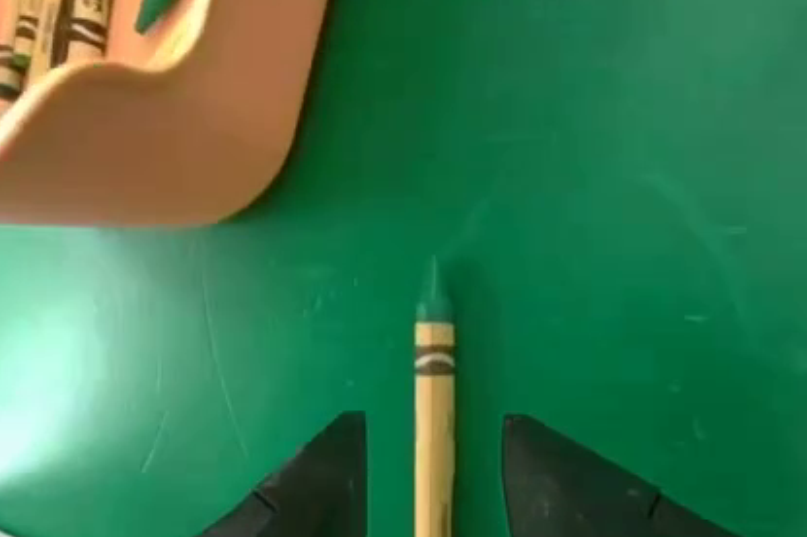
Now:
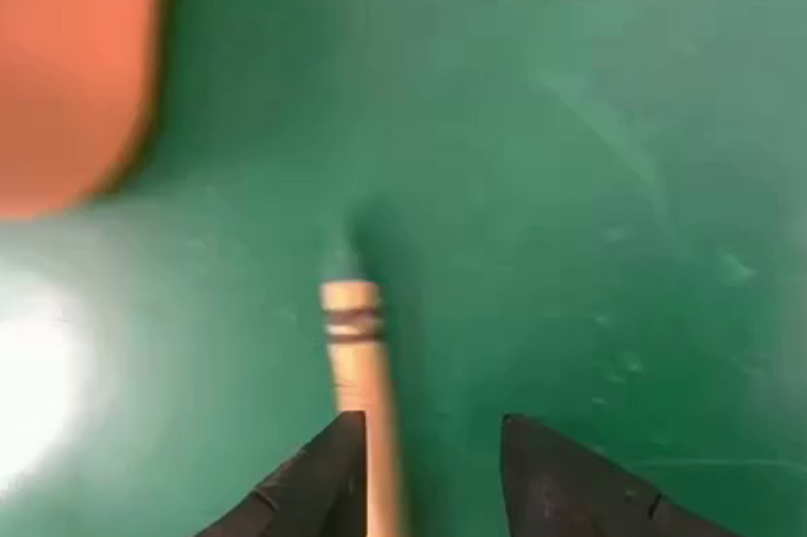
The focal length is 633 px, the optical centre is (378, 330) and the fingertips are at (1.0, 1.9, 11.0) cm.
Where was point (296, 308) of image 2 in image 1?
[390, 336]
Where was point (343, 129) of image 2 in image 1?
[451, 189]
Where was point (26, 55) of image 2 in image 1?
[211, 103]
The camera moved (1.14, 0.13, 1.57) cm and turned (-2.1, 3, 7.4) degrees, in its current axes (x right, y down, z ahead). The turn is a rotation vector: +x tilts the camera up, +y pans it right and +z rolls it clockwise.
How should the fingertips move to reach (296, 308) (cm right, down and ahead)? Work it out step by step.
In image 1: (390, 336)
Lens distortion: small
Without the rotation = (390, 336) rotated by (2.1, -3, -7.4) degrees = (356, 313)
Parallax in x = 356 - 296 = 60 px
Pixels from centre = 356 - 378 = -22 px
Depth = (focal length * move right - pixels from centre * move ahead) / parallax = (633 * 1.14 - (-22) * 1.57) / 60 = (721.62 - (-34.54)) / 60 = 756.16 / 60 = 12.6 cm
Right of the camera = (x - centre x) * depth / focal length = (296 - 378) * 12.6 / 633 = -1.6 cm
Down from the camera = (y - centre y) * depth / focal length = (308 - 330) * 12.6 / 633 = -0.4 cm
Offset = (right, down, depth) - fingertips = (-1.6, -0.4, 12.6) - (1.0, 1.9, 11.0) = (-2.6, -2.3, 1.6) cm
If I closed now, would that point be between the fingertips? no
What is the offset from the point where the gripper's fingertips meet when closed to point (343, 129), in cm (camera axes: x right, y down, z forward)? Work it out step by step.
In image 1: (451, 189)
Lens distortion: small
Without the rotation = (451, 189) rotated by (2.1, -3, -7.4) degrees = (398, 159)
Parallax in x = 398 - 343 = 55 px
Pixels from centre = 398 - 378 = 20 px
Depth = (focal length * move right - pixels from centre * move ahead) / parallax = (633 * 1.14 - 20 * 1.57) / 55 = (721.62 - 31.4) / 55 = 690.22 / 55 = 12.5 cm
Right of the camera = (x - centre x) * depth / focal length = (343 - 378) * 12.5 / 633 = -0.7 cm
Down from the camera = (y - centre y) * depth / focal length = (129 - 330) * 12.5 / 633 = -4.0 cm
Offset = (right, down, depth) - fingertips = (-0.7, -4.0, 12.5) - (1.0, 1.9, 11.0) = (-1.7, -5.9, 1.5) cm
If I closed now, would that point be between the fingertips? no
